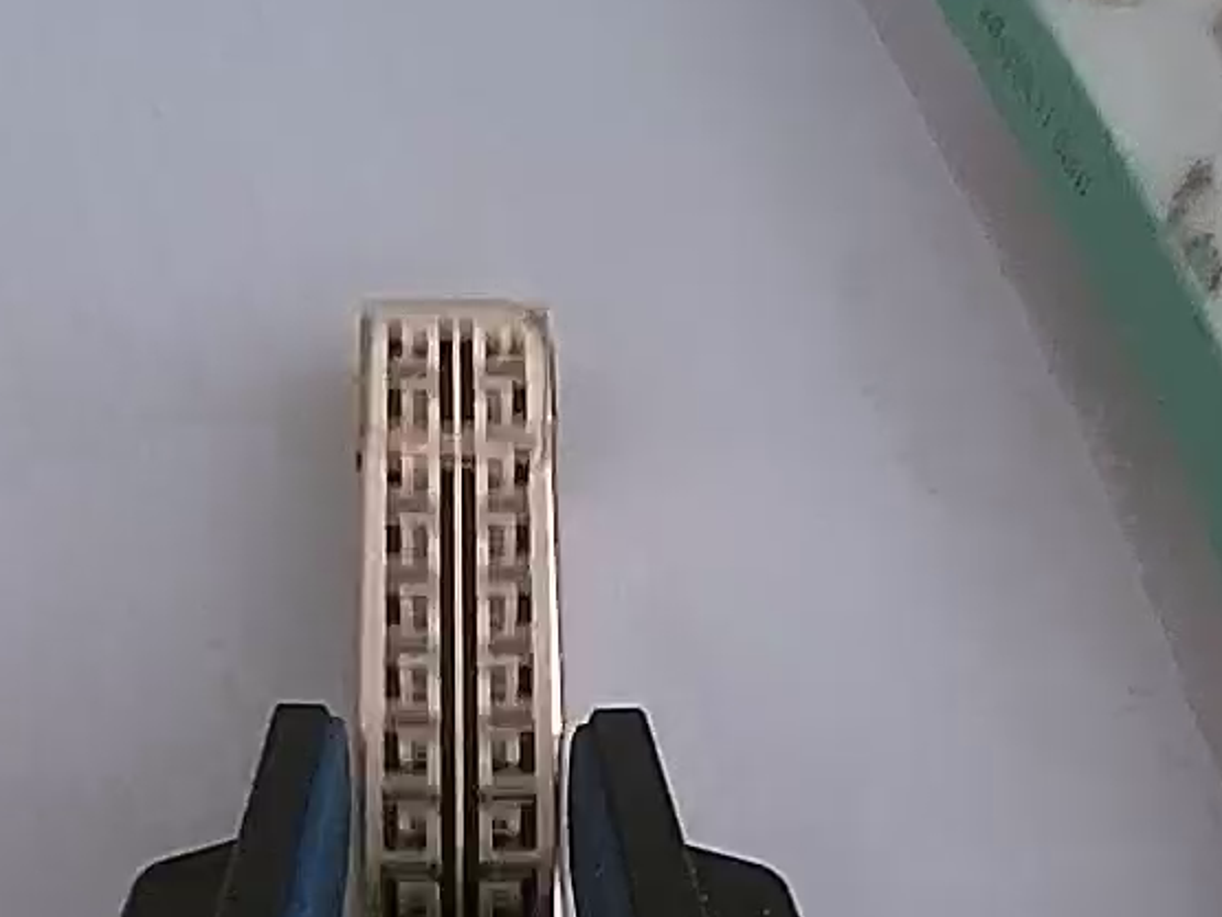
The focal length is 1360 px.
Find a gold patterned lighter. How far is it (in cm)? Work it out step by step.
Location: (460, 663)
Edge pixels: (361, 689), (559, 688)
Size in pixels = √((559 − 361)² + (689 − 688)²) = 198 px
Actual size ≈ 2.0 cm
Distance from the camera = focal length × actual size / size in pixels = 1360 × 2.0 / 198 = 13.7 cm
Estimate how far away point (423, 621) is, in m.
0.14
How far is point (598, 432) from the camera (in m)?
0.16
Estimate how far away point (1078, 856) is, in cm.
14.1
